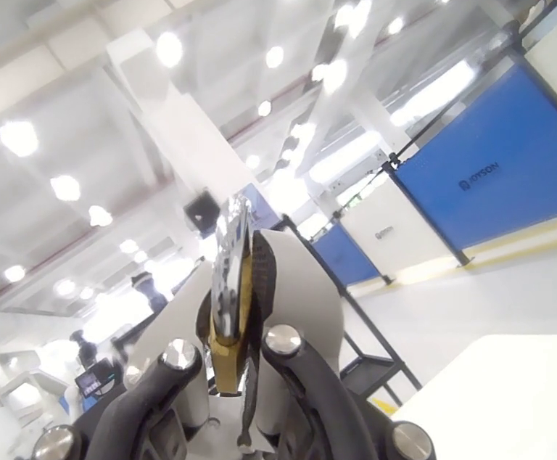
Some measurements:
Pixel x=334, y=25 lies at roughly 517.8 centimeters from the camera.
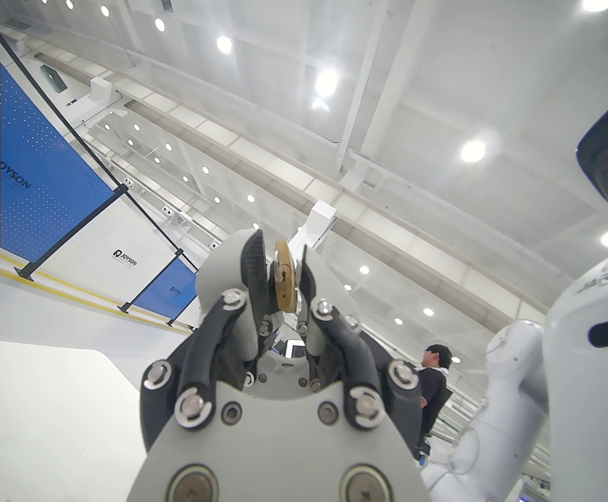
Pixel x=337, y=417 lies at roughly 6.4 centimeters from the camera.
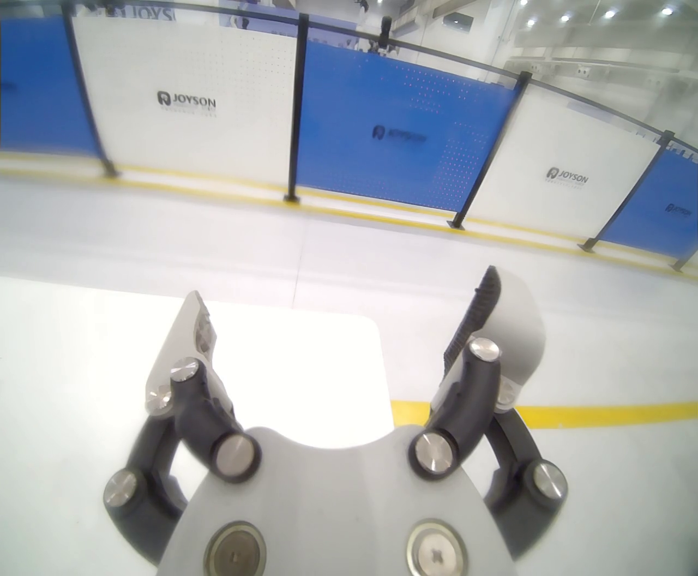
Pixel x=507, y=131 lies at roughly 183.1 centimeters from the camera.
